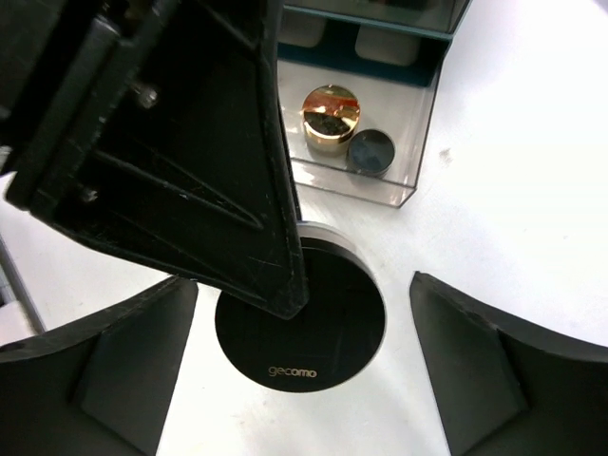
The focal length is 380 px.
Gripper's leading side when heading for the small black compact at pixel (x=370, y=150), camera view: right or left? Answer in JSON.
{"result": "right"}
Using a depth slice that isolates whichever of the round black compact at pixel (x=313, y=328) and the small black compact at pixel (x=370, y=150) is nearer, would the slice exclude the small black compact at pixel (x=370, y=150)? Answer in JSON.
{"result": "yes"}
